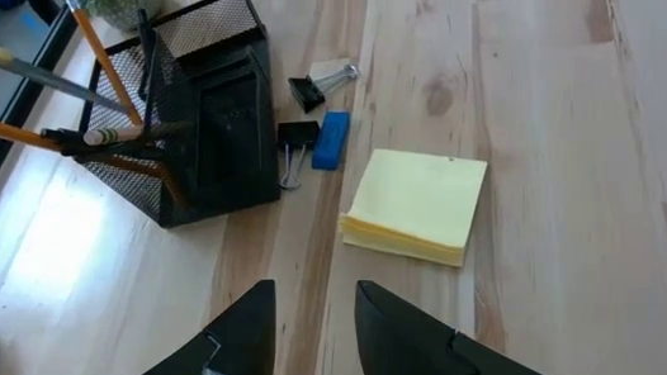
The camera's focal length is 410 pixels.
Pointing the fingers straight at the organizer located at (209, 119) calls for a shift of eight centimetres to the left and two centimetres up.
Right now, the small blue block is twenty-three centimetres from the gripper tips.
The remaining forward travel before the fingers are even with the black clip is twenty-three centimetres.
